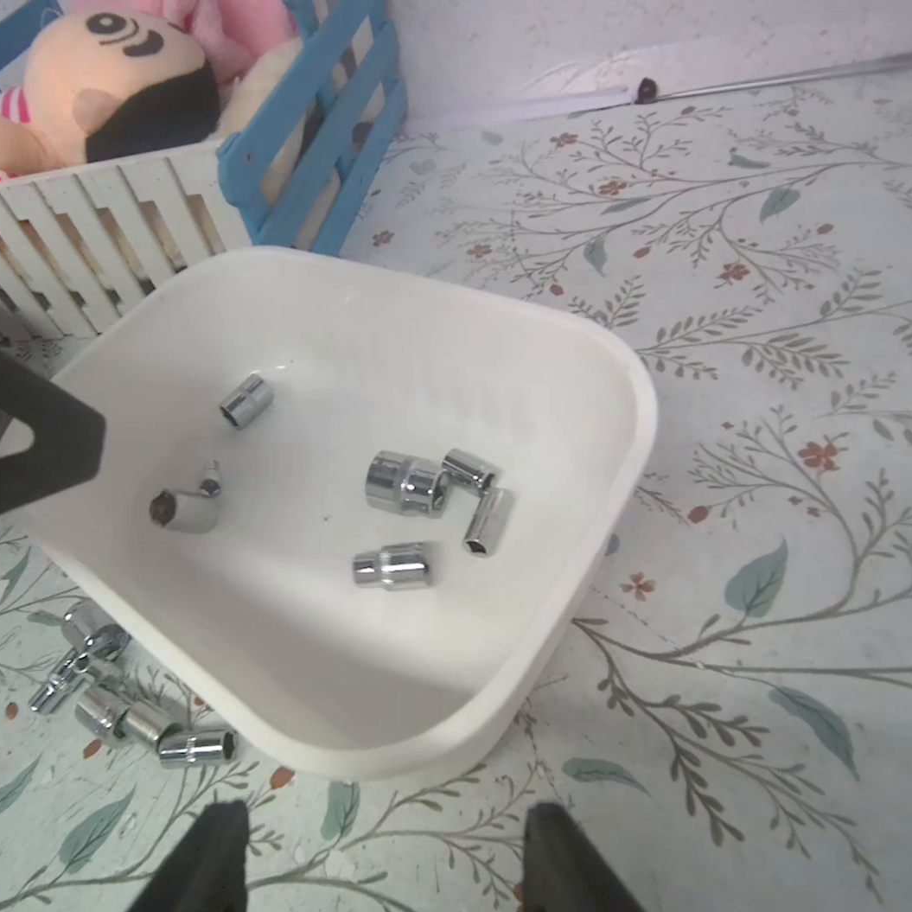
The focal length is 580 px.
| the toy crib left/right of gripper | Left. |
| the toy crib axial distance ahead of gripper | 0.342 meters. |
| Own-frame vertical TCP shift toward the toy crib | Up. |
